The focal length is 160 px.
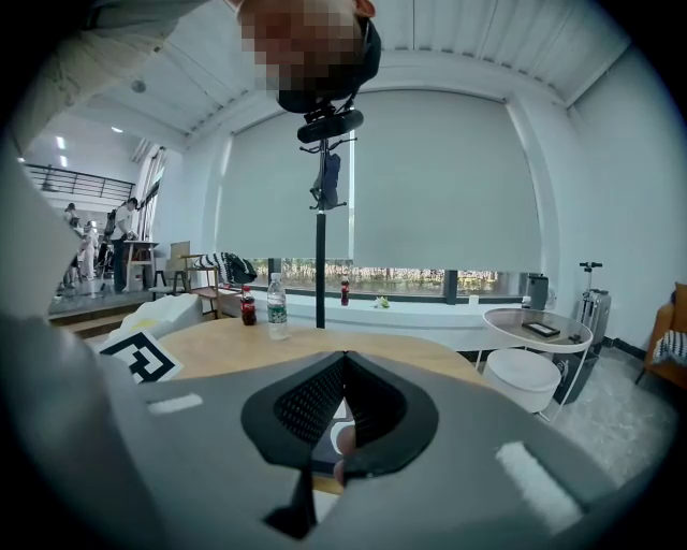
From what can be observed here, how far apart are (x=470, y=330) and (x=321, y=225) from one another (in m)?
1.182

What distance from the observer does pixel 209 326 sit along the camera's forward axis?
1.767 feet

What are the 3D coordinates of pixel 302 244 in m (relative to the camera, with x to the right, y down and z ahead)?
(-0.387, -0.229, 1.393)

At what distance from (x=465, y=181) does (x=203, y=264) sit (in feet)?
6.961

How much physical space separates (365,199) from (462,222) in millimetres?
787

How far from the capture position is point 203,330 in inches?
19.16

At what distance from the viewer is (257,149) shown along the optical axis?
1505 mm

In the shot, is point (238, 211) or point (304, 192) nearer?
point (304, 192)

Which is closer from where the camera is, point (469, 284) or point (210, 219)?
point (469, 284)

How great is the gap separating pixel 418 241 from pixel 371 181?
616 millimetres

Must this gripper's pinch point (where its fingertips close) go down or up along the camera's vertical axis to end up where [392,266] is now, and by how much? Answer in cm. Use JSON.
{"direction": "up", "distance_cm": 7.8}

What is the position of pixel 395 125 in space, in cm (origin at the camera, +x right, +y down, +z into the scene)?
(44.9, -131.2, 113.6)

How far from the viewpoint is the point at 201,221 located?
150.3 centimetres

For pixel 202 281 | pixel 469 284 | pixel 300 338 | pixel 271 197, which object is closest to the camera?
pixel 300 338

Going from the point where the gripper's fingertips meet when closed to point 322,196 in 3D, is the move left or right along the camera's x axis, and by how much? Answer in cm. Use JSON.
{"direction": "left", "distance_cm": 11.5}

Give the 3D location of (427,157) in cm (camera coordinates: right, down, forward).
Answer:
(67.7, -93.4, 109.5)

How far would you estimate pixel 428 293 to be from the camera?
1287mm

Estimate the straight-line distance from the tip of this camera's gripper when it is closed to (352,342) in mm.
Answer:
450

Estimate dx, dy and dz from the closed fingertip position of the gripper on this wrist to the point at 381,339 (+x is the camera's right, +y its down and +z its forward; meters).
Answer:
(0.132, 0.191, 0.425)

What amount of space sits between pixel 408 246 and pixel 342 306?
2.212ft

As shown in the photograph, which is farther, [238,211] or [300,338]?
[238,211]

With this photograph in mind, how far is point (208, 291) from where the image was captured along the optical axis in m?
1.167

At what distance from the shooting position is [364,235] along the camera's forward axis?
4.145 ft

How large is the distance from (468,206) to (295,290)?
168.5cm

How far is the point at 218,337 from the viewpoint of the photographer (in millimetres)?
456

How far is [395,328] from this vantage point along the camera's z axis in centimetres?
104.7

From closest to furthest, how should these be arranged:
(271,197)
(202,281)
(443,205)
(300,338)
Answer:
(300,338) → (443,205) → (271,197) → (202,281)
